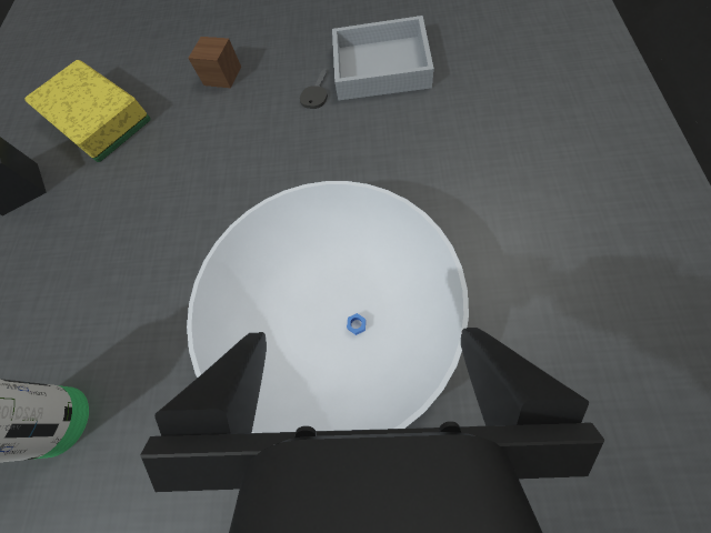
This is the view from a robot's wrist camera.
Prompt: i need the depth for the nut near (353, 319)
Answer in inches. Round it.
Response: It's 10in away.

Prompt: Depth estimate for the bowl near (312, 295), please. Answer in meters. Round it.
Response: Roughly 0.28m.

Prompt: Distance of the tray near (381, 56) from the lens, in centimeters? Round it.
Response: I'd estimate 38cm.

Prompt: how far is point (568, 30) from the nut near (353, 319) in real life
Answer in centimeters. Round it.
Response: Roughly 36cm.

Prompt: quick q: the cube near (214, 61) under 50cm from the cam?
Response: yep

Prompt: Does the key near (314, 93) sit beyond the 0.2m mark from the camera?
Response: yep

